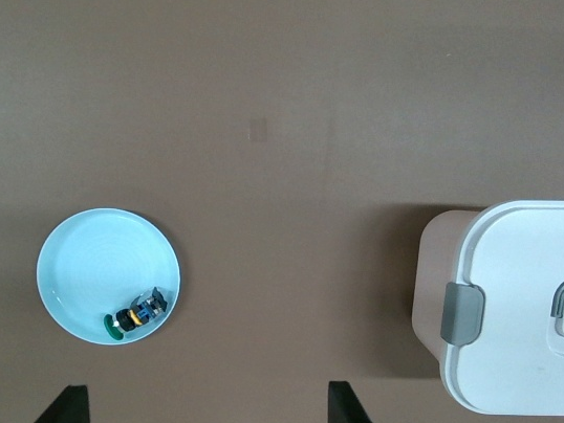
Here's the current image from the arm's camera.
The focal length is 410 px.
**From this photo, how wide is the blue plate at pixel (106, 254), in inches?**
Around 7.3 in, I'd say.

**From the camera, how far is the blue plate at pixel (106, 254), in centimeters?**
Roughly 53.8 cm from the viewpoint.

